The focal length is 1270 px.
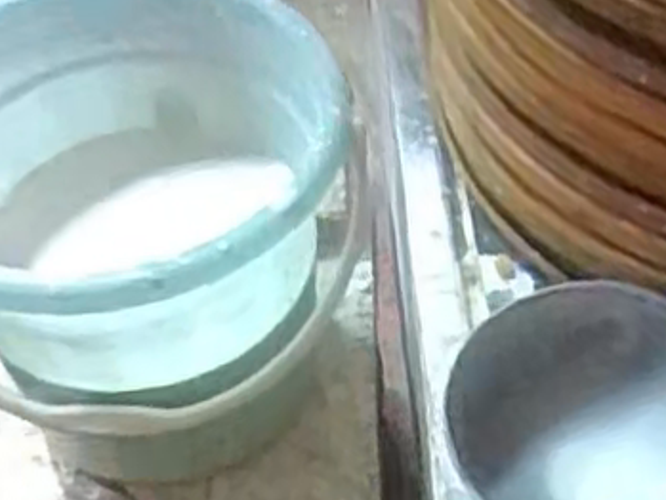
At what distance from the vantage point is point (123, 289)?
80.0 centimetres

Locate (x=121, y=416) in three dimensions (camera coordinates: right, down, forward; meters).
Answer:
(-0.155, 0.122, 0.930)

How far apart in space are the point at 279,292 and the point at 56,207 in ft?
0.797

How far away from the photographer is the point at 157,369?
0.905m

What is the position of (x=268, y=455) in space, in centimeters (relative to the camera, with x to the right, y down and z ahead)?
(-5.4, 17.2, 106.5)

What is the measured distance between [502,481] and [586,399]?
0.221 ft

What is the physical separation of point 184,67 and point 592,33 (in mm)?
495

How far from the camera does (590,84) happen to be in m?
0.660

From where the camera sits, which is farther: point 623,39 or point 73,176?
point 73,176

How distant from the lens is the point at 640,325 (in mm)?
725

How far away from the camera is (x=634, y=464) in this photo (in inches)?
27.87

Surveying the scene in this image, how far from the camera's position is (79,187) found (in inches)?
41.87

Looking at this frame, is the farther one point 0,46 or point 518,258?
point 0,46

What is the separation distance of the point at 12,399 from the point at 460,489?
0.385m

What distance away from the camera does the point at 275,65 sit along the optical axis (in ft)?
3.332

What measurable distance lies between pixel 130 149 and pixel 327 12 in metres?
0.975

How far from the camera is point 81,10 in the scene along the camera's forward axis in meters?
1.020

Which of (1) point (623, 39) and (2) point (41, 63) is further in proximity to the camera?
(2) point (41, 63)

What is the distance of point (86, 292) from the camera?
0.796 meters

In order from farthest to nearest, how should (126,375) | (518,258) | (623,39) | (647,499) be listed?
(126,375), (518,258), (647,499), (623,39)

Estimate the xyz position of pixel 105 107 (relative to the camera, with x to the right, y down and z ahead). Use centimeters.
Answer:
(-19.0, -11.9, 106.3)

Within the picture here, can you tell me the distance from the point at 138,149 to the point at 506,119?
414 millimetres

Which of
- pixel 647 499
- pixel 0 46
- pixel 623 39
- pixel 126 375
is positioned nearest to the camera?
pixel 623 39
